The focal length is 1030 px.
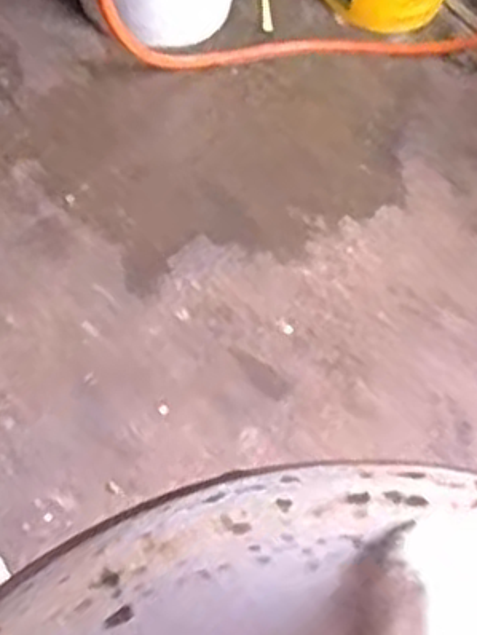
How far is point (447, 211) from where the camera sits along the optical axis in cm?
164.2

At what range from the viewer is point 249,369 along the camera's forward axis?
1.466 metres

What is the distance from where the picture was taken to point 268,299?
5.004ft

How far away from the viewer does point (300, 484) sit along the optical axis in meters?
0.584

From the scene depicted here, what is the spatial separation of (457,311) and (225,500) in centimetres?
106.0

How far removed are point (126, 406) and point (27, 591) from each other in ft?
2.855

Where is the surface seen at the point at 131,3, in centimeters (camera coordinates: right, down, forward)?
(-17.2, -50.6, 163.1)

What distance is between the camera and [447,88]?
183.5cm

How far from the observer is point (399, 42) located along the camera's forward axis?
182.9 centimetres

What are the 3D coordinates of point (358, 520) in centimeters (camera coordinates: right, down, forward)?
(6.4, 10.9, 57.2)

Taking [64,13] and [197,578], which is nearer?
[197,578]

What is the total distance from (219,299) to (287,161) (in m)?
0.299

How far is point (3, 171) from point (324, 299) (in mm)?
530

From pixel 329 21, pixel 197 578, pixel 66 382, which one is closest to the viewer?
pixel 197 578

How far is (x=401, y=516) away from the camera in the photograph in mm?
577

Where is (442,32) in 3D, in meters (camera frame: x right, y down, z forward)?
(0.361, -0.505, 1.834)

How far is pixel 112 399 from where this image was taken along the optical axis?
1.398 m

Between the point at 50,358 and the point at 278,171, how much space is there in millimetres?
497

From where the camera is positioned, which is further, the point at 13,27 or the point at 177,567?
the point at 13,27

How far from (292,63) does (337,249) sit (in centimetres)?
40.0

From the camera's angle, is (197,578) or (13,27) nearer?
(197,578)

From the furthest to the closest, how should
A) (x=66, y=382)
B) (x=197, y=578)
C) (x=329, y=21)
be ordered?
1. (x=329, y=21)
2. (x=66, y=382)
3. (x=197, y=578)

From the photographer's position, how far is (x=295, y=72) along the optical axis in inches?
70.40
